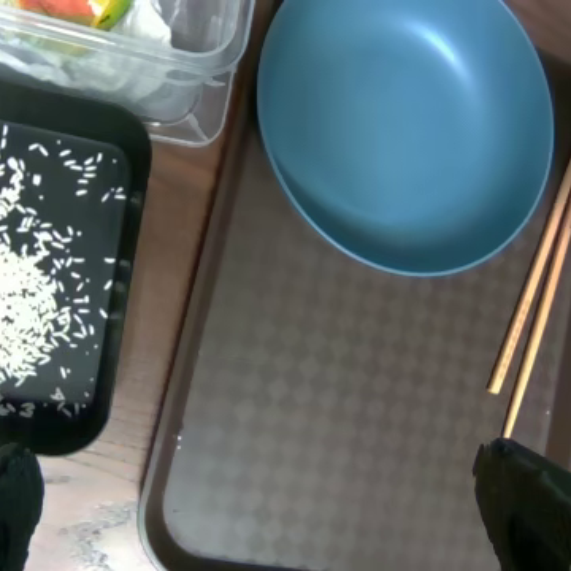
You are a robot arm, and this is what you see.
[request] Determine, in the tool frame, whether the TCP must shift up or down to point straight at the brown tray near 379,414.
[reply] down
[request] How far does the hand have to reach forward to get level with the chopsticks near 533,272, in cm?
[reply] 27.9
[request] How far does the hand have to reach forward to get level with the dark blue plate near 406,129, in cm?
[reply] 30.4
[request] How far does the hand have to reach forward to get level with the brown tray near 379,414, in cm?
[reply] 20.6
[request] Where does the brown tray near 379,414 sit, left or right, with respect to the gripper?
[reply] right
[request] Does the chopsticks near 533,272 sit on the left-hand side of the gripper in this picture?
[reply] Nope.
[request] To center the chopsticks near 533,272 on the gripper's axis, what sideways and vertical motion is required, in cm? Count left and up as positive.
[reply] [-20.9, -8.7]
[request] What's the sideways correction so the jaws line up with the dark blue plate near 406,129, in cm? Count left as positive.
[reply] -10.7
